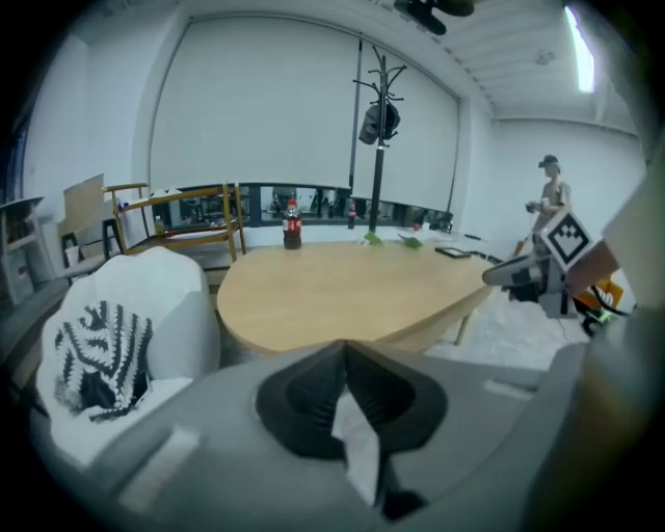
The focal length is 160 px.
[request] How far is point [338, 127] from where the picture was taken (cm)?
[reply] 109.2 centimeters
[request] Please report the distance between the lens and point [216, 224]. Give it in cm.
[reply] 99.0 centimeters
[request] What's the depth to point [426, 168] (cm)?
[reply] 160.7 centimeters
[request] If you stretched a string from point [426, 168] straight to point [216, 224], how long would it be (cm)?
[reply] 223.8 centimeters
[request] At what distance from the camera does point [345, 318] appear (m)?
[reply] 0.215 meters
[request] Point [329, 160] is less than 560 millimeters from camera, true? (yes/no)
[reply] no
